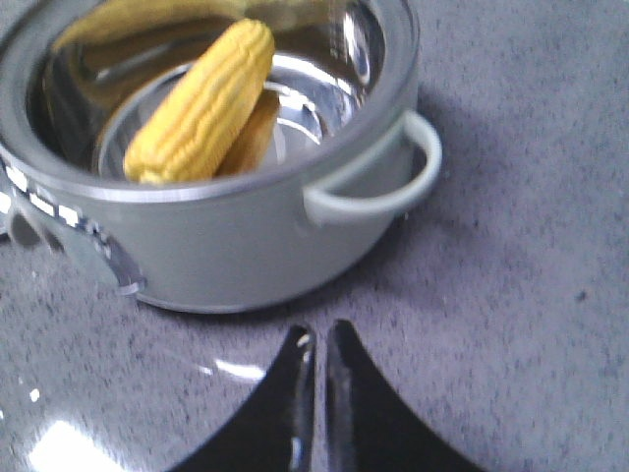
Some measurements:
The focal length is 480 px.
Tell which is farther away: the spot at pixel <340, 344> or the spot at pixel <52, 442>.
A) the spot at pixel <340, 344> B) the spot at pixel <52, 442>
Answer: B
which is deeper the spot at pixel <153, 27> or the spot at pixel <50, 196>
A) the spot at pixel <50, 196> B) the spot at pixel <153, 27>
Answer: B
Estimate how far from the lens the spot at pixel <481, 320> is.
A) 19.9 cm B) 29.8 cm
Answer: B
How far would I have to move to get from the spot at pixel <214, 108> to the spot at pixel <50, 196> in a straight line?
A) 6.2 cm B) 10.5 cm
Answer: B
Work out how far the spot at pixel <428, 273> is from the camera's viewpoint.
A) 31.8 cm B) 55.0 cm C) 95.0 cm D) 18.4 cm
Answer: A
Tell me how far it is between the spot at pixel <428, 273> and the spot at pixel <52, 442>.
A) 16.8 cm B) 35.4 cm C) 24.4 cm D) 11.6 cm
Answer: C
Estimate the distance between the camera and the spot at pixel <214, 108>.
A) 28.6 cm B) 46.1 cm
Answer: A
